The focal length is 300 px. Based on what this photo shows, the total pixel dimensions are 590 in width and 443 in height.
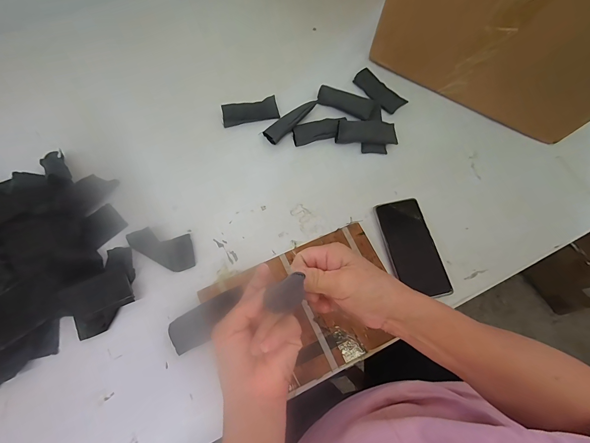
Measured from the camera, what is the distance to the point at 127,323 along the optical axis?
415mm

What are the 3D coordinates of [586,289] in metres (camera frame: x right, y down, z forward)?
(0.997, 0.235, 1.064)

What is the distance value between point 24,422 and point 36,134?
0.476 metres

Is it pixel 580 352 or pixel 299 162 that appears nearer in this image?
pixel 299 162

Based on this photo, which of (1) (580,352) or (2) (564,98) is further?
(1) (580,352)

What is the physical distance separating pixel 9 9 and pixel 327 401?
1.042 meters

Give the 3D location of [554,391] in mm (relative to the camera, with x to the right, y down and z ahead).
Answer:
(214, 141, 251)

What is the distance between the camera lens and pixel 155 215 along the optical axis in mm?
480

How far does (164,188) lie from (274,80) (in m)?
0.301

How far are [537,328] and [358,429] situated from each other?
4.048ft

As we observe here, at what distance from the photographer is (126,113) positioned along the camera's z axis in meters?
0.554

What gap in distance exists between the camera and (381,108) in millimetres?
581

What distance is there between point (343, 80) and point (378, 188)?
234mm

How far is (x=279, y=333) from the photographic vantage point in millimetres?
241

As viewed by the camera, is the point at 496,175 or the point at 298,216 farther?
the point at 496,175

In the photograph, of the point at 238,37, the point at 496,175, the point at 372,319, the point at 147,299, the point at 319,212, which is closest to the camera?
the point at 372,319

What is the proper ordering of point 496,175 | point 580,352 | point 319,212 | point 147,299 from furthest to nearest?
point 580,352 > point 496,175 > point 319,212 > point 147,299

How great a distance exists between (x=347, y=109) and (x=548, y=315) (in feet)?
4.237

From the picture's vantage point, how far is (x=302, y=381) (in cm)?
40.0

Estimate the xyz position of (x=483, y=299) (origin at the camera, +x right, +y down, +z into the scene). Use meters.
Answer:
(0.729, 0.304, 1.181)

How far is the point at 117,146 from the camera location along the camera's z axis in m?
0.527

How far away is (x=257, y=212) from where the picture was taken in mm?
493

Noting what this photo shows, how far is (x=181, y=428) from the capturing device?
376 millimetres
